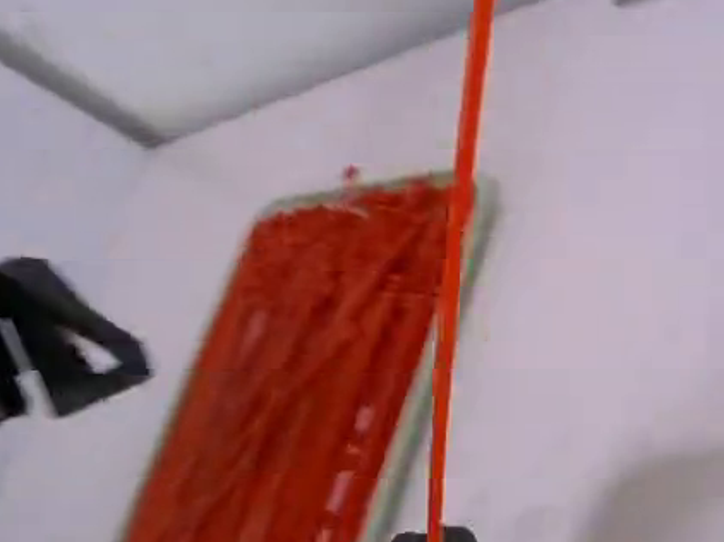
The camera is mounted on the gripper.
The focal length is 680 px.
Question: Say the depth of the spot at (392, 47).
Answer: Approximately 0.580 m

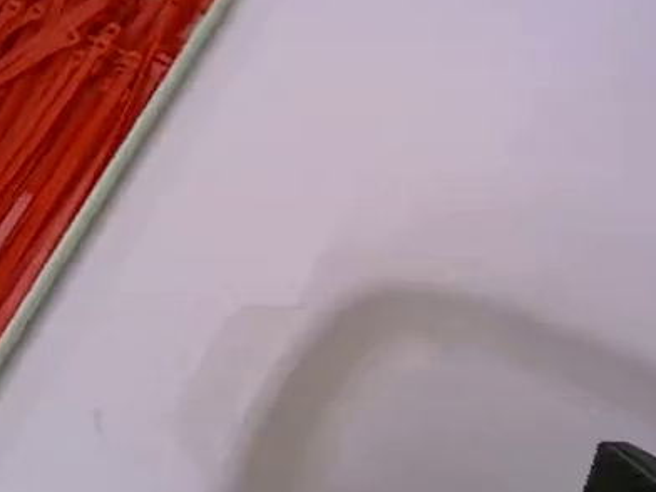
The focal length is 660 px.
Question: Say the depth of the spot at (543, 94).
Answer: Approximately 0.298 m

